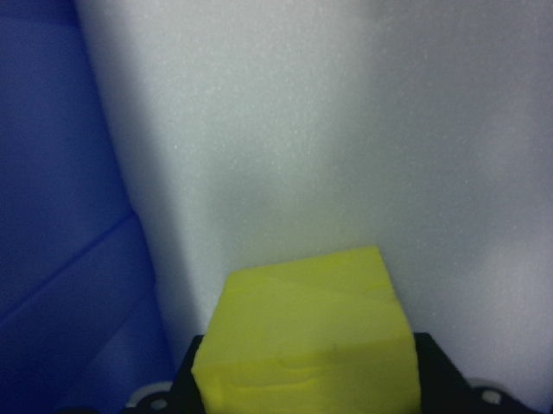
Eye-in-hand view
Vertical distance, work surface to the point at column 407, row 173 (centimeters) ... 0.0
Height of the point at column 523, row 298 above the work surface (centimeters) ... 0.0
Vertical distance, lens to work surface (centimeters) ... 15.3
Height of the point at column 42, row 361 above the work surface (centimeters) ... 6.5
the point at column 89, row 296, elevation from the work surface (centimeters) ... 4.0
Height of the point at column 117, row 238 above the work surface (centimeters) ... 1.7
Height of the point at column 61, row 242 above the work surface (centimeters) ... 4.3
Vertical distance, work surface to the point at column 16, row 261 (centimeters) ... 6.0
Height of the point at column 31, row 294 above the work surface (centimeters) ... 6.0
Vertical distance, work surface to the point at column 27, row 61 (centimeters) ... 3.1
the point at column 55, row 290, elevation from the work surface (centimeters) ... 5.2
